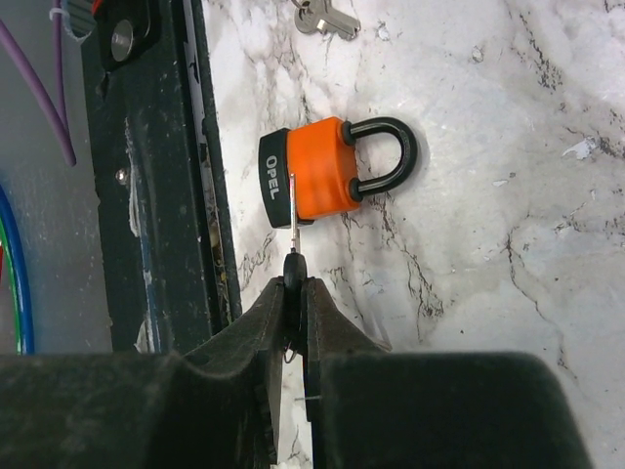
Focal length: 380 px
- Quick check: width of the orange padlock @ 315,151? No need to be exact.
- It measures about 4 cm.
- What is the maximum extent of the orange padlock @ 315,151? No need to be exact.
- Maybe 7 cm.
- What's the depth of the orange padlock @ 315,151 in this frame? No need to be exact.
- Somewhere near 17 cm.
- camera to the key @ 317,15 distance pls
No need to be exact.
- 19 cm, roughly.
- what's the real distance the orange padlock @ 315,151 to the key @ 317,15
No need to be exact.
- They're about 8 cm apart.
